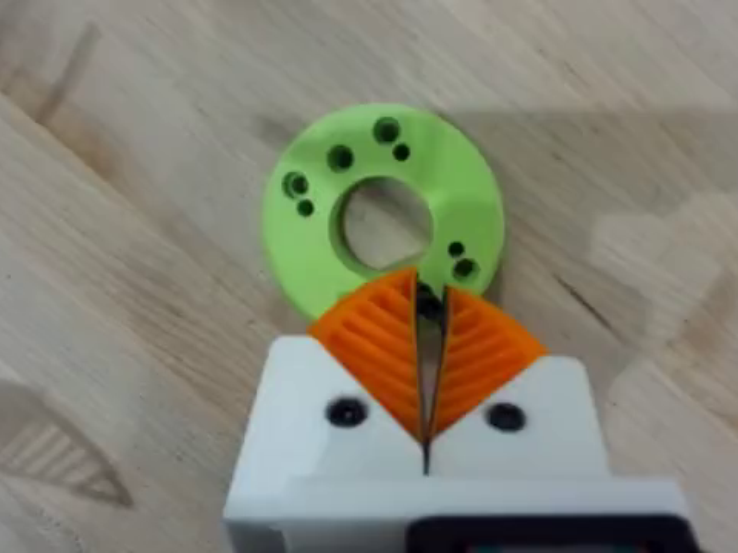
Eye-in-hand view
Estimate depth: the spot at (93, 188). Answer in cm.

Maybe 23.9 cm.

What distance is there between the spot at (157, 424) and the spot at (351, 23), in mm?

About 185 mm apart.

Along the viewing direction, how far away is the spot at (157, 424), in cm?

The spot at (157, 424) sits about 24.9 cm away.

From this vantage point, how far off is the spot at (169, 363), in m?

Roughly 0.245 m from the viewpoint.

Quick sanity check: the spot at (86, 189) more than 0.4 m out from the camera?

No.

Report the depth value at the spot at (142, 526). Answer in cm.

It's about 25.6 cm away.

